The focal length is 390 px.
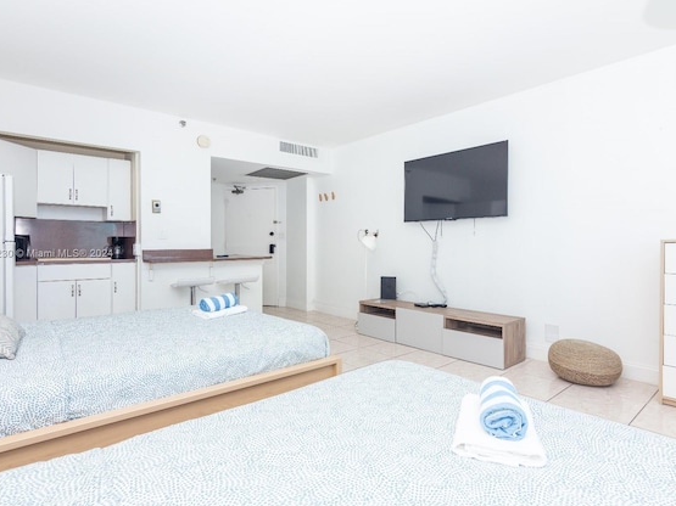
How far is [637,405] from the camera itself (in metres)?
2.45

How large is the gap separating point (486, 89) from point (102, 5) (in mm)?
3000

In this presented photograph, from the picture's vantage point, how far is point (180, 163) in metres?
4.44

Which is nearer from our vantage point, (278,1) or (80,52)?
(278,1)

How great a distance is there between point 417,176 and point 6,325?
3.70 meters

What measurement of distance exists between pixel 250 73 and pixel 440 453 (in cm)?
319

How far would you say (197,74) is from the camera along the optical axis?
329 cm

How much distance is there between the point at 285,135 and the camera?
505 cm

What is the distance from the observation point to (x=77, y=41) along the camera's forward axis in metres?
2.79

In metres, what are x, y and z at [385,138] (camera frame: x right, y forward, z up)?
(0.61, 4.88, 1.46)

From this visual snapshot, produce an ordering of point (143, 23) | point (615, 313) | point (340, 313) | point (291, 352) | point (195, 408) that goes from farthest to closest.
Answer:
1. point (340, 313)
2. point (615, 313)
3. point (143, 23)
4. point (291, 352)
5. point (195, 408)

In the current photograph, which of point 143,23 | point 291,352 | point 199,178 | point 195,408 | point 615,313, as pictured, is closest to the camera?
point 195,408

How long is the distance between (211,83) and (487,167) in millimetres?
2651

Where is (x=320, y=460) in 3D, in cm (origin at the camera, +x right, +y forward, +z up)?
(-4, 96, -52)

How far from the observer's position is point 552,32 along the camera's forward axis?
8.37 ft

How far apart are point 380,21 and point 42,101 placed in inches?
128

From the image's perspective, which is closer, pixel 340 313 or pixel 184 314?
pixel 184 314

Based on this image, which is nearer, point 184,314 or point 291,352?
point 291,352

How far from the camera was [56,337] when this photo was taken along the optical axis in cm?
209

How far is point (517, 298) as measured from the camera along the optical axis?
3608 mm

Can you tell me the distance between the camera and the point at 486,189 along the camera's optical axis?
144 inches

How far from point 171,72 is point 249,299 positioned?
263cm

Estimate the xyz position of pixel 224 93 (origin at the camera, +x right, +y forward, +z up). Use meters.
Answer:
(-1.06, 3.67, 1.51)
